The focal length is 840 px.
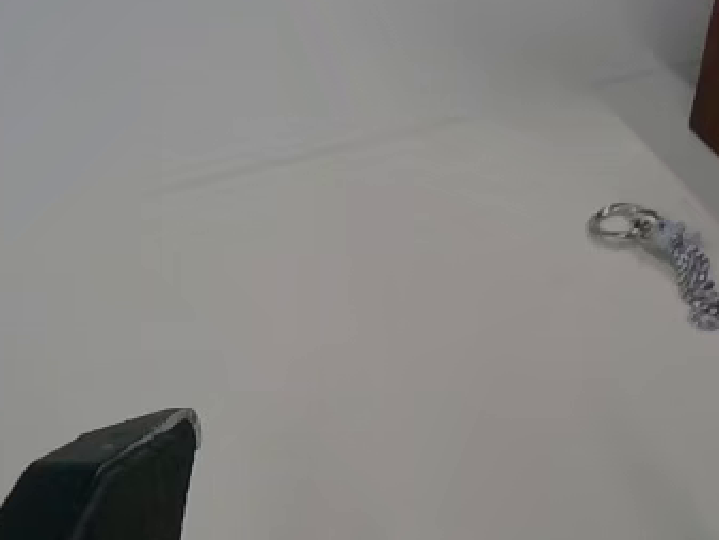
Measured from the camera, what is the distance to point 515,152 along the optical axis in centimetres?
31.4

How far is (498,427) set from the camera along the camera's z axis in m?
0.220

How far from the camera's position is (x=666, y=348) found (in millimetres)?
234

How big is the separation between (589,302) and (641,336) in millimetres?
20

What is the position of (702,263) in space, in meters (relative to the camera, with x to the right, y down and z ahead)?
(0.108, -0.002, 0.258)

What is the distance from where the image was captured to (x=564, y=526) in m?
0.196

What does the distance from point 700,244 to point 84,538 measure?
240 millimetres

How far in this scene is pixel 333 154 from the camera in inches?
12.84

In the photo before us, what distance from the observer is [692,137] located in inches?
12.11

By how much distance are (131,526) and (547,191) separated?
0.239m

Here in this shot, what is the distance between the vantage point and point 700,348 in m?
0.233

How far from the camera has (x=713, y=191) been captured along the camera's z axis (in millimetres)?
284

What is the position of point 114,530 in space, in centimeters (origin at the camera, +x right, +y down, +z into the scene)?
(-2.2, 2.3, 7.3)

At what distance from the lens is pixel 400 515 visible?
20.3 cm

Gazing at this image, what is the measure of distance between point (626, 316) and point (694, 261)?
0.034m

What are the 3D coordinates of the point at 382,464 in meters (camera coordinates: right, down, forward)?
(0.006, 0.051, 0.215)
